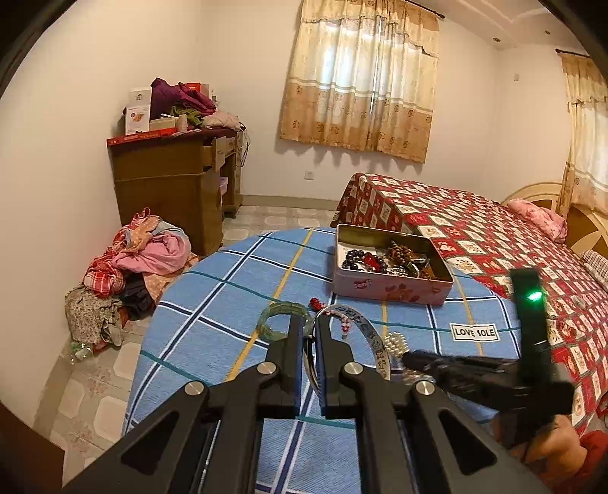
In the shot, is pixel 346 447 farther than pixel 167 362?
No

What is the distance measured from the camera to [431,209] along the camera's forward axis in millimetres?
871

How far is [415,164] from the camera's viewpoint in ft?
7.015

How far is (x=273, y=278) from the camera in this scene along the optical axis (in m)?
0.358

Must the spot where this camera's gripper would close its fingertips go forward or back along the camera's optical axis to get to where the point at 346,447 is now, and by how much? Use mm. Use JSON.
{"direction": "forward", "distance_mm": 28}

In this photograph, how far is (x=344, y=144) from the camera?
6.468 feet

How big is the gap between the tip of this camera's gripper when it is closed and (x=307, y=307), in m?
0.191

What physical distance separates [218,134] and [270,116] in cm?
103.7

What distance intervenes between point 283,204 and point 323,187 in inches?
17.36

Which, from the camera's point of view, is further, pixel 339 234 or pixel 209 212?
pixel 209 212

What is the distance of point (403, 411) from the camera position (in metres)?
0.063

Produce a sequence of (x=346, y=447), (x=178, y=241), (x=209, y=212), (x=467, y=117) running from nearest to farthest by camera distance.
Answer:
(x=346, y=447)
(x=178, y=241)
(x=209, y=212)
(x=467, y=117)

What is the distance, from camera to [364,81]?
1643mm

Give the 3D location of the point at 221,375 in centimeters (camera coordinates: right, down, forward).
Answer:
(-8.6, 11.5, 20.6)

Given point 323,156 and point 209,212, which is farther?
point 323,156

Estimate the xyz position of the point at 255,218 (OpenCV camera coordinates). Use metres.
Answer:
(-0.457, -0.392, 2.041)

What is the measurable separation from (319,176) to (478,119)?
6.857ft

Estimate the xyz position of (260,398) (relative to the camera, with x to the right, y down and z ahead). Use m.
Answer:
(-0.015, 0.046, 0.068)

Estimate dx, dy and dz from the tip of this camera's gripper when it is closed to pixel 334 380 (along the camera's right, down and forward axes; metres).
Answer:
(0.010, 0.007, -0.055)

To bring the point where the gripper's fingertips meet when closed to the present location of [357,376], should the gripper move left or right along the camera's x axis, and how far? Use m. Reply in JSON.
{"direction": "right", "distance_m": 0.018}

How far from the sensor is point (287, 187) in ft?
7.372

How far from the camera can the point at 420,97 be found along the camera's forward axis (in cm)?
169.1

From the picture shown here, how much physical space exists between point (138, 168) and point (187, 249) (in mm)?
525

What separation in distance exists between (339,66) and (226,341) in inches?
90.73

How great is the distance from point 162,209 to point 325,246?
1.034 m

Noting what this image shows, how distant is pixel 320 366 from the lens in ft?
0.274

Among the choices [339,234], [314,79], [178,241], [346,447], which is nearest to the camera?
[346,447]
